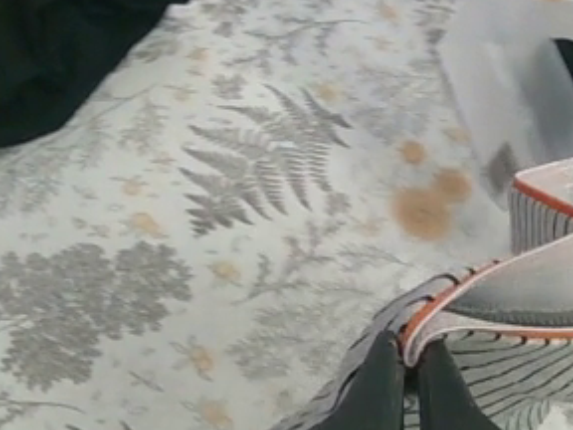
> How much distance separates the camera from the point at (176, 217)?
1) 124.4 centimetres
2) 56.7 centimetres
2
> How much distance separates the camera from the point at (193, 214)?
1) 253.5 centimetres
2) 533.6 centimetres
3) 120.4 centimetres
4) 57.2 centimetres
4
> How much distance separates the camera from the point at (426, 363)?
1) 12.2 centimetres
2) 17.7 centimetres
1
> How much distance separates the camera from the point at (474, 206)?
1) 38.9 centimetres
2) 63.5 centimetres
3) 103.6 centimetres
2
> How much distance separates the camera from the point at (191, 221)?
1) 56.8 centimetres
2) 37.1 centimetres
1
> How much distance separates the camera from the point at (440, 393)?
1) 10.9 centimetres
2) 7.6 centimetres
1
